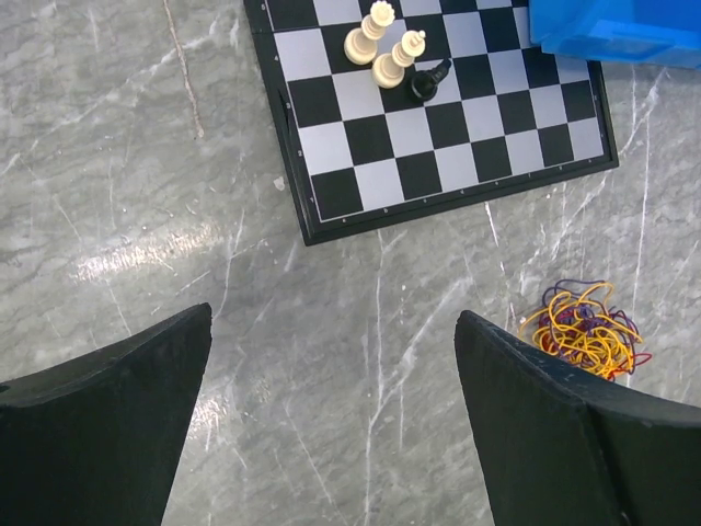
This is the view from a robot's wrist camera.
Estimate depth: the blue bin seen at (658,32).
Around 34.5 centimeters.

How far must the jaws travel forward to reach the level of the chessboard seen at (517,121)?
About 25.8 centimeters, forward only.

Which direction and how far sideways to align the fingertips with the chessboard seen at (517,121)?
Estimate: 15.1 centimeters right.

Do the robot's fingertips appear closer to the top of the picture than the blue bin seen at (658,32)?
No.

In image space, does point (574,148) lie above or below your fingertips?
Point (574,148) appears above the fingertips in the shot.

